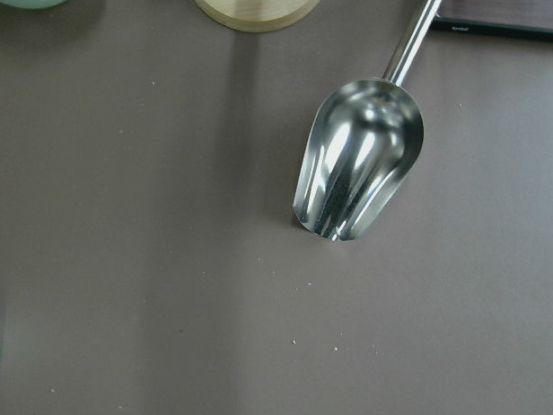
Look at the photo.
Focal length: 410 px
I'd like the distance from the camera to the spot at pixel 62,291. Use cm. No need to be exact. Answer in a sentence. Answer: The estimated depth of the spot at pixel 62,291 from the camera is 39 cm.
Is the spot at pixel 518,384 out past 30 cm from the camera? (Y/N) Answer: Y.
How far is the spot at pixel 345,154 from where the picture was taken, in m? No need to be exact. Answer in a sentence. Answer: From where the picture was taken, the spot at pixel 345,154 is about 0.38 m away.
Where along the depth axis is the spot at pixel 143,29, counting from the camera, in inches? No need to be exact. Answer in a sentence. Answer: The estimated depth of the spot at pixel 143,29 from the camera is 16 in.
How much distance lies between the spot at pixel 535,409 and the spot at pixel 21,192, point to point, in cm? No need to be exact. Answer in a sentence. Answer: In the real scene, the spot at pixel 535,409 and the spot at pixel 21,192 are separated by 53 cm, point to point.
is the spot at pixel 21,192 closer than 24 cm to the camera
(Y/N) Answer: N.
